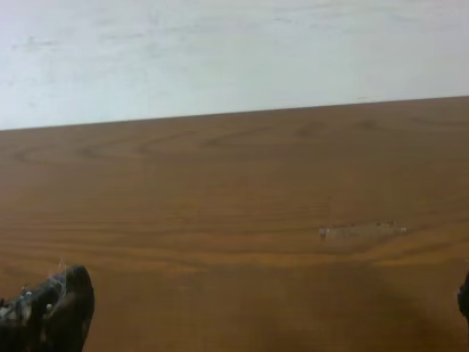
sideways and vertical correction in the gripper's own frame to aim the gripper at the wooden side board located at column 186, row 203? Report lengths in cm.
left: 9.7 cm and down: 14.0 cm
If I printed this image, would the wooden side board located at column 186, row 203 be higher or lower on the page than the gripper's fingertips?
higher
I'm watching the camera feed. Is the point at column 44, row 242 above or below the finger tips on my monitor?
above
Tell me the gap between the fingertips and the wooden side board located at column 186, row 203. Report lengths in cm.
approximately 33.8 cm
